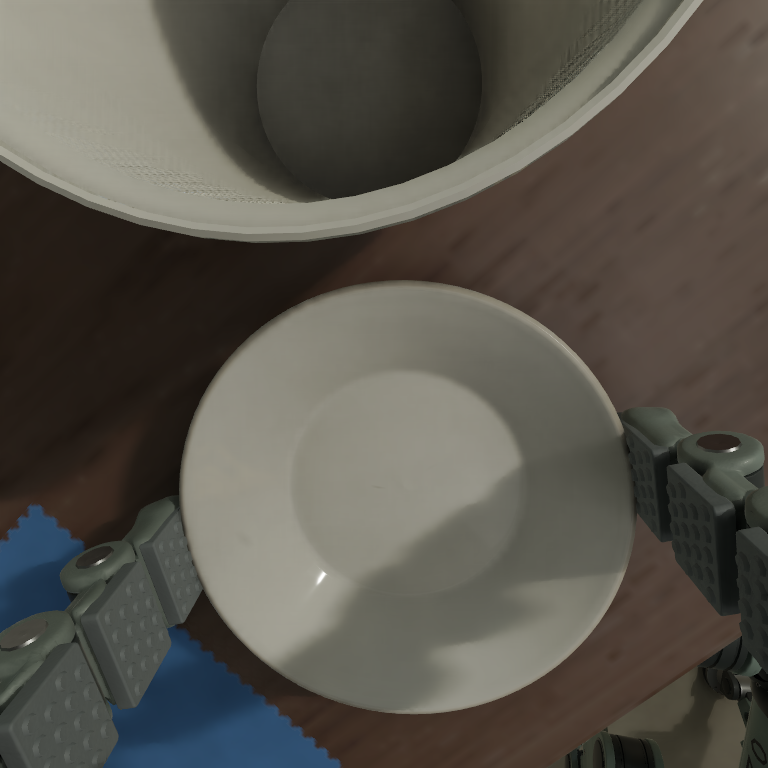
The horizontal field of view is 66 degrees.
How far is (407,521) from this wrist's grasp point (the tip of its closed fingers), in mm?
14

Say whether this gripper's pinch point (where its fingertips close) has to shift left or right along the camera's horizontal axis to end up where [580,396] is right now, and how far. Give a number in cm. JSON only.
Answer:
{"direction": "right", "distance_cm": 4.0}

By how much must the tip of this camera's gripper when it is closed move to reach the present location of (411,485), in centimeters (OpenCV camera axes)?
(0.3, -0.3, 1.0)

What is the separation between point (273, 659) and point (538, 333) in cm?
10.4

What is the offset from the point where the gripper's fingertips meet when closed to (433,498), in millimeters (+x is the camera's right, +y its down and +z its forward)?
(8, 1, 10)

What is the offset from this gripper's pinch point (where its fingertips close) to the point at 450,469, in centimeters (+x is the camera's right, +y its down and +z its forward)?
(1.3, -0.7, 0.8)

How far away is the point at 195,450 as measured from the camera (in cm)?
14.2

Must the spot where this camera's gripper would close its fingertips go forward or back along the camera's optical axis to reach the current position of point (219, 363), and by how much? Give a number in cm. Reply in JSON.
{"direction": "forward", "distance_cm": 2.4}

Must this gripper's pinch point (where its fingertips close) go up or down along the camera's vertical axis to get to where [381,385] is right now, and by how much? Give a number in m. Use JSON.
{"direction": "up", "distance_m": 0.029}

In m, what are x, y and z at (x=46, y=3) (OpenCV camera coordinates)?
(-0.045, -0.051, 0.079)

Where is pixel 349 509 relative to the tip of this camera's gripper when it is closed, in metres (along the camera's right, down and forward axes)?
(-0.014, 0.004, 0.012)

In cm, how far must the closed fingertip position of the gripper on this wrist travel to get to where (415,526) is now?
1.5

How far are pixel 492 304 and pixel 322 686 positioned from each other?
0.104m

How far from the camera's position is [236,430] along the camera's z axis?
0.146 meters

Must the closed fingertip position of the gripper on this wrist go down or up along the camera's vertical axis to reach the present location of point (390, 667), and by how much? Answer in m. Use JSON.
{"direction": "down", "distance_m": 0.044}

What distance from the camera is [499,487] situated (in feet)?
0.508

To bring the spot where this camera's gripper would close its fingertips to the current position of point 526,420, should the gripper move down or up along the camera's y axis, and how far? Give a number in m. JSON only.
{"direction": "up", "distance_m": 0.020}

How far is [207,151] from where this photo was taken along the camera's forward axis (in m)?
0.104

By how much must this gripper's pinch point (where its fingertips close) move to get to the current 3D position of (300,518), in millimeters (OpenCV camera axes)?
(-27, 7, 13)

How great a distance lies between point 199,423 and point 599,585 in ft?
0.339
